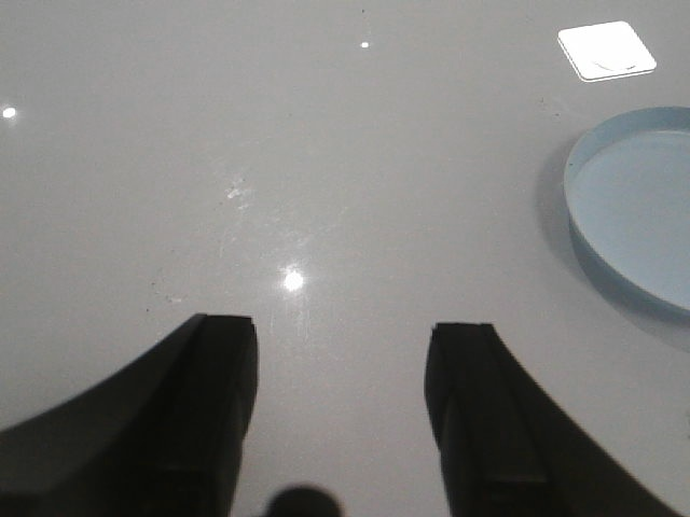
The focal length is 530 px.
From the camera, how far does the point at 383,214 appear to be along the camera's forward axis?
403mm

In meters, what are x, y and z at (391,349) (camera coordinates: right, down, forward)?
(0.030, 0.074, 0.342)

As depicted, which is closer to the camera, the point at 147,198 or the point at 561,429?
the point at 561,429

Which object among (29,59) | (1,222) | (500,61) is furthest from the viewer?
(29,59)

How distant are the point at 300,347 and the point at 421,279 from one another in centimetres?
9.6

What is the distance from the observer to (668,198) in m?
0.394

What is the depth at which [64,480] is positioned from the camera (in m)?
0.061

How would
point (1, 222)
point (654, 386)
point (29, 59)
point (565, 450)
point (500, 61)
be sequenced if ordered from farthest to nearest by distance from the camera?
point (29, 59) → point (500, 61) → point (1, 222) → point (654, 386) → point (565, 450)

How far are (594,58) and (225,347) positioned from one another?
49.4 cm

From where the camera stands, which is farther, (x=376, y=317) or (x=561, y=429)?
(x=376, y=317)

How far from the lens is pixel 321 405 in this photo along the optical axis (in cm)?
32.4

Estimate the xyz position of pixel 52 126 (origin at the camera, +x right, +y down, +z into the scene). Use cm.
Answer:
(-26.4, -9.7, 48.0)

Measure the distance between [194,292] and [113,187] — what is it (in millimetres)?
129

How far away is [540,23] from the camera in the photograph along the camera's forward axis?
521 millimetres

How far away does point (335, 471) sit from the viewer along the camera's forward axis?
11.94 inches

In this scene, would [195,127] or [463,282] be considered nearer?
[463,282]

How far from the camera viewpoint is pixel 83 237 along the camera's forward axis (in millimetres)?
407

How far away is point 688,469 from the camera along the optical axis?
29.3cm

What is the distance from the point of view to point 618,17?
0.518 m

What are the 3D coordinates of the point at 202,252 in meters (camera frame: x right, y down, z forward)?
(-0.107, 0.013, 0.393)

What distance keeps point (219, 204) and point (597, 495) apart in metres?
0.379

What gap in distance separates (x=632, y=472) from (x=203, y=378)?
29.2 centimetres

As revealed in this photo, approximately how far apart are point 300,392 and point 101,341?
5.52 inches
